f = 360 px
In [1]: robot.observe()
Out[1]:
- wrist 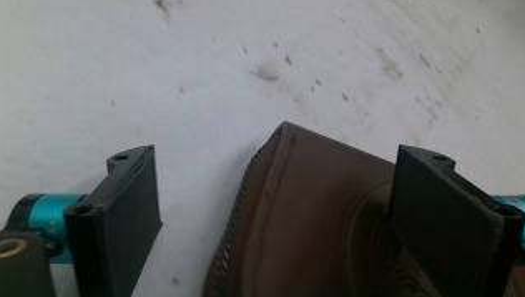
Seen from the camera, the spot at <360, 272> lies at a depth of 9.4 cm.
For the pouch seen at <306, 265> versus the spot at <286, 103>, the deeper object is the spot at <286, 103>.
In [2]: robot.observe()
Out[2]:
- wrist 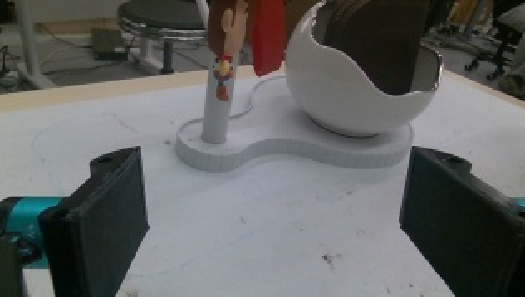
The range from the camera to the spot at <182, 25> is 104.6 cm.
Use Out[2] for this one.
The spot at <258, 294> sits 18.6 cm from the camera.
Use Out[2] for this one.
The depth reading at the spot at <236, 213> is 23.6 cm.
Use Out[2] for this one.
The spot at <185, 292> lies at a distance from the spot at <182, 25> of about 98.9 cm.
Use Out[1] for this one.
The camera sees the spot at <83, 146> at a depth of 10.3 cm.
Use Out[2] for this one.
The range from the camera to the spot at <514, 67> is 320.1 cm.
